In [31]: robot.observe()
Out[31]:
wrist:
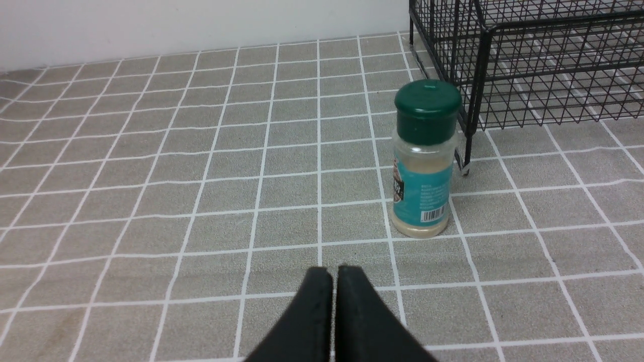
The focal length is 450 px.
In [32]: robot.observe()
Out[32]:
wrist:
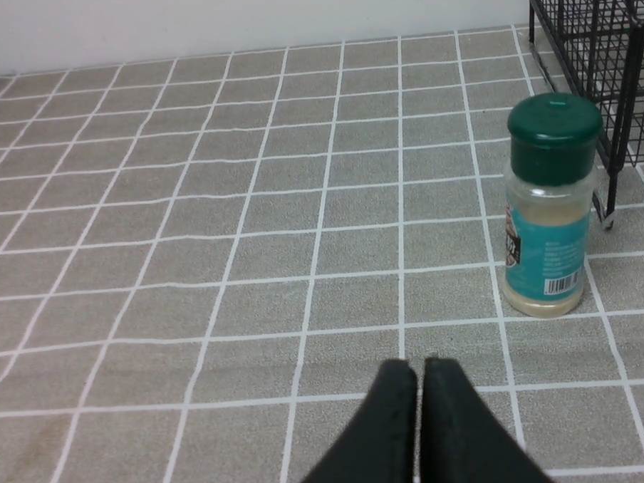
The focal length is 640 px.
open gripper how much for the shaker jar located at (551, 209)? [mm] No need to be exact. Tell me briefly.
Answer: Something like 35 millimetres.
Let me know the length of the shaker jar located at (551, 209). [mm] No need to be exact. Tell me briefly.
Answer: About 106 millimetres.
